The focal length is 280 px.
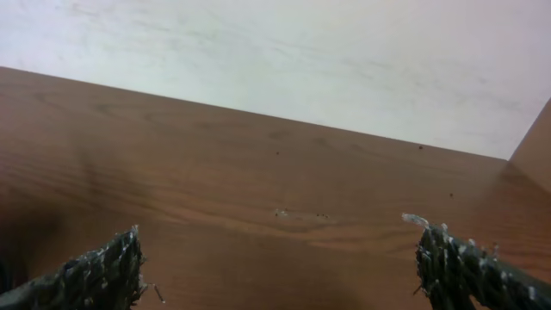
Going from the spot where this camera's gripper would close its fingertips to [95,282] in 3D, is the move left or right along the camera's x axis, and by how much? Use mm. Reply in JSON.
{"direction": "left", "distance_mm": 49}

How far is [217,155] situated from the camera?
1.462 feet

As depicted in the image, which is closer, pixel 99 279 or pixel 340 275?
pixel 99 279

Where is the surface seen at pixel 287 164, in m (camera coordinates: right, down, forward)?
(0.023, 0.017, 0.462)

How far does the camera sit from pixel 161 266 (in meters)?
0.265

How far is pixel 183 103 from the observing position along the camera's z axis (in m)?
0.588

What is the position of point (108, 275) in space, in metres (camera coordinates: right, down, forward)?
(-0.048, 0.036, 0.081)

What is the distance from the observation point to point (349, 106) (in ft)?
1.999

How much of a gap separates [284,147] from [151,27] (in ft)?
1.137

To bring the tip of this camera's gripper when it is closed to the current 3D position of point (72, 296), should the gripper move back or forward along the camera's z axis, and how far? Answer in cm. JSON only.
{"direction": "back", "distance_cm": 2.6}

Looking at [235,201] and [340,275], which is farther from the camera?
[235,201]

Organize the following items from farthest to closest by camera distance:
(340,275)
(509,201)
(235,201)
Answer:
(509,201) > (235,201) > (340,275)

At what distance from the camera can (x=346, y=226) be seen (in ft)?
1.185

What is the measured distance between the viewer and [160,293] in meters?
0.243

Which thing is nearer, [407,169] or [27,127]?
[27,127]

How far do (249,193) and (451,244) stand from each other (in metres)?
0.316

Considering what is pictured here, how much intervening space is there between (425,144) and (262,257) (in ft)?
1.732

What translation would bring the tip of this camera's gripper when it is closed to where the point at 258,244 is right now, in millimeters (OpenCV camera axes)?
(-16, 65, 215)

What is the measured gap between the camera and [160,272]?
259mm

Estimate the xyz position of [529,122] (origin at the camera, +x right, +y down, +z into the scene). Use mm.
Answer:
(576, -70, 621)

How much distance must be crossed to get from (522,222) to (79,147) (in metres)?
0.690

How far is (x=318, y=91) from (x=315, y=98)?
0.054ft

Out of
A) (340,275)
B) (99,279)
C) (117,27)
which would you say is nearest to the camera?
(99,279)

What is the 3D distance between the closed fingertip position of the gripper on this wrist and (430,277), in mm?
49

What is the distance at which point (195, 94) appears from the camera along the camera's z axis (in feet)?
1.961

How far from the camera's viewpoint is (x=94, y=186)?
1.109 ft

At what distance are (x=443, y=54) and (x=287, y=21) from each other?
323 mm
